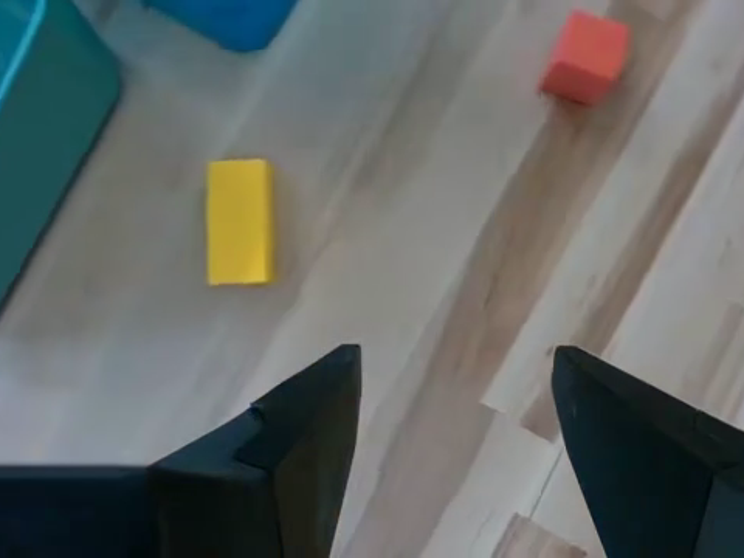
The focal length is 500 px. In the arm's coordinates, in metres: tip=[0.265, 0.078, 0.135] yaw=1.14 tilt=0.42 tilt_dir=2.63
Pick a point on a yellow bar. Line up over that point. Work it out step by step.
Yellow bar: at (239, 220)
Going straight down, the gripper lands at: (431, 341)
Offset right in the image ~ -0.093 m
Offset up in the image ~ 0.059 m
Image right, in the arm's axes = (cos(yaw), sin(yaw)) = (cos(1.14), sin(1.14)) = (0.418, 0.909)
Image up, in the arm's axes = (-sin(yaw), cos(yaw)) = (-0.909, 0.418)
Move = offset right * image right + offset up * image up = -0.093 * (0.418, 0.909) + 0.059 * (-0.909, 0.418) = (-0.093, -0.060) m
Goal = tip + move = (0.265, 0.078) + (-0.093, -0.060) = (0.172, 0.018) m
Distance to move = sqrt((-0.093)**2 + (-0.060)**2) = 0.111 m
Already lined up (within 0.02 m)? 0.111 >= 0.02, so no
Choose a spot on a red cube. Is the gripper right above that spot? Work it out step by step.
Red cube: at (588, 58)
Going straight down, the gripper lands at: (431, 341)
Offset right in the image ~ 0.073 m
Offset up in the image ~ 0.135 m
Image right, in the arm's axes = (cos(yaw), sin(yaw)) = (cos(1.14), sin(1.14)) = (0.418, 0.909)
Image up, in the arm's axes = (-sin(yaw), cos(yaw)) = (-0.909, 0.418)
Move = offset right * image right + offset up * image up = 0.073 * (0.418, 0.909) + 0.135 * (-0.909, 0.418) = (-0.092, 0.123) m
Goal = tip + move = (0.265, 0.078) + (-0.092, 0.123) = (0.173, 0.201) m
Distance to move = sqrt((-0.092)**2 + 0.123**2) = 0.154 m
Lined up (within 0.02 m)? 0.154 >= 0.02, so no
